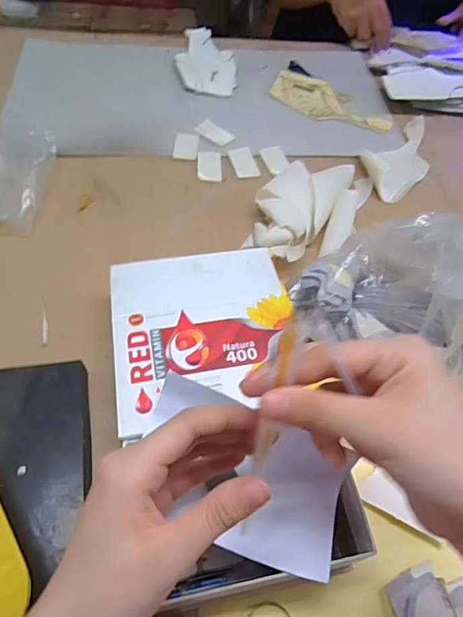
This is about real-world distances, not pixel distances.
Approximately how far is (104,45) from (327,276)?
58.1 cm

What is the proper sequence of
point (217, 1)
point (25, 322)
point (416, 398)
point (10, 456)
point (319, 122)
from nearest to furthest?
point (416, 398), point (10, 456), point (25, 322), point (319, 122), point (217, 1)

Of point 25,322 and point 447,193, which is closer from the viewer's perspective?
point 25,322

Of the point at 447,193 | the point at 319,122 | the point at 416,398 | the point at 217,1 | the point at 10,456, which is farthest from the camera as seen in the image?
the point at 217,1

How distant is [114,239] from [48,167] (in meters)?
0.117

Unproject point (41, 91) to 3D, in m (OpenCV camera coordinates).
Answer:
(-0.275, -0.314, 0.634)

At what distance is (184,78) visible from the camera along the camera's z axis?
67.8 centimetres

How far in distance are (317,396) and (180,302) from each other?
0.203 metres

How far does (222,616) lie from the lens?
0.307 metres

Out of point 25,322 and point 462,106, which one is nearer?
point 25,322

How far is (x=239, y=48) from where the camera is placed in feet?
2.462

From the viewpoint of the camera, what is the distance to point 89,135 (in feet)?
1.944

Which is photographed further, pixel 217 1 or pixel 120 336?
pixel 217 1

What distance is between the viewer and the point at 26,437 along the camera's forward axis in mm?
343

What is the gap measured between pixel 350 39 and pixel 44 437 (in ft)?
2.601

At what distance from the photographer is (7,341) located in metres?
0.412

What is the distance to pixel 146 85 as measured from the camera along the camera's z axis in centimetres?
66.4

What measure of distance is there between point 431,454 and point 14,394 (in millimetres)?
314

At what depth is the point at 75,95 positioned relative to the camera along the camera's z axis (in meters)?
0.638

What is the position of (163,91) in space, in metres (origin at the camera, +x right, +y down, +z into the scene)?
(-0.102, -0.327, 0.660)

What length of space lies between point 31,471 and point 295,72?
2.237ft

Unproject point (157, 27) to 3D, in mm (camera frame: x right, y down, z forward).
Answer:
(-337, -1273, 1991)

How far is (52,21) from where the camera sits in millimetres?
1939
